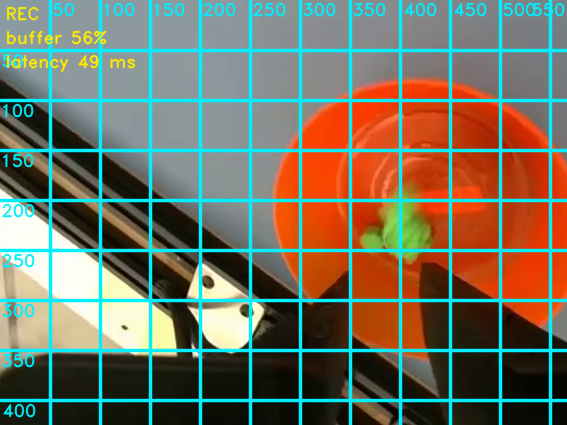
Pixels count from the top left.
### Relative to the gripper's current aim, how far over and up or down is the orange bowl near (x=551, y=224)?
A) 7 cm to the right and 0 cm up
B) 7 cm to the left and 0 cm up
A)

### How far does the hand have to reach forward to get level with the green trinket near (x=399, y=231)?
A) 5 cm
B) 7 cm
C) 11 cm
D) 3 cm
B)

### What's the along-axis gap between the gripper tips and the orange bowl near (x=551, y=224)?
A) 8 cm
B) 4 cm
B)

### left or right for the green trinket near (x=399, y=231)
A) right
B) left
A)

